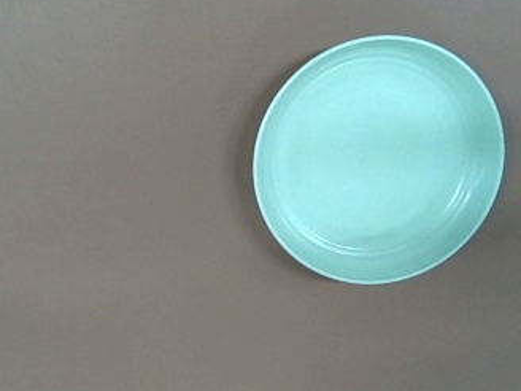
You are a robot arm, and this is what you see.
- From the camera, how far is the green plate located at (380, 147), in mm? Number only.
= 500
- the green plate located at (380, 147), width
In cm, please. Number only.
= 19.6
